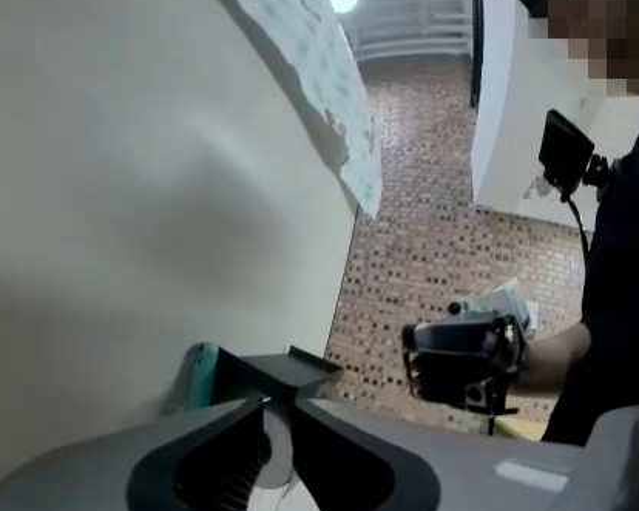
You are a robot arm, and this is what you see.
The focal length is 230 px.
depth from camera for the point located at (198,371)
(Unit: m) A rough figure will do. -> Somewhere near 0.2 m.
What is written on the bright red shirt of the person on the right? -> The person's clothing is dark, not bright red, and no writing can be seen on it.
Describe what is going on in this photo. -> A black gripper is held over a smooth pale surface, with a teal object beside it. On the right, a person in dark clothing has a black device on their hand. Behind them is a room with a patterned floor and white walls.
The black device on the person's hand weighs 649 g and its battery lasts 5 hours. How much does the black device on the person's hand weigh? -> The device weighs 649 g.
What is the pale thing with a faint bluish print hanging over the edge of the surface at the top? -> A patterned cloth or cover
